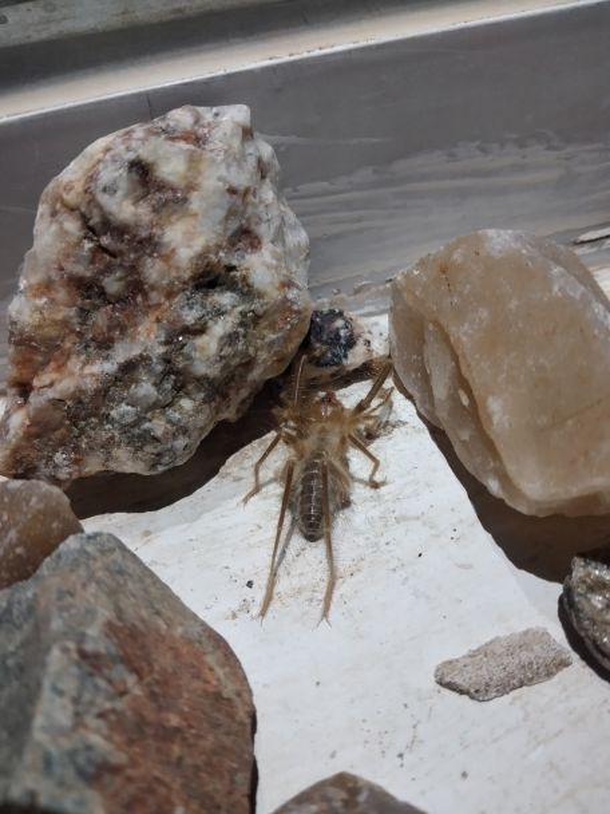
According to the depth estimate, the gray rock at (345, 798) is 15.6 centimetres from the camera.
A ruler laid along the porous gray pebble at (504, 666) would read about 2.2 centimetres.
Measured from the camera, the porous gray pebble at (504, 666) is 17.4 centimetres away.
